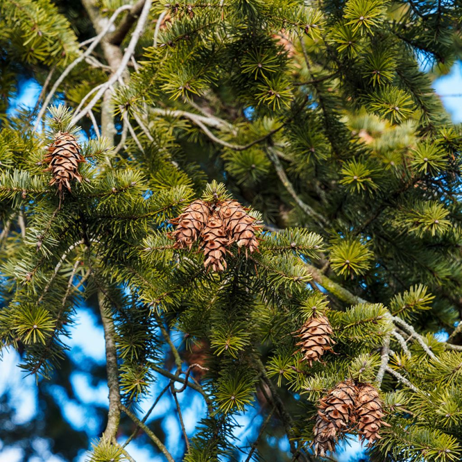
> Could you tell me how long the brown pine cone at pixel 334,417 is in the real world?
8.7cm
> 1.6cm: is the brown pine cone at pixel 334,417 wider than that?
Yes
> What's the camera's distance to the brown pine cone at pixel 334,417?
87.5cm
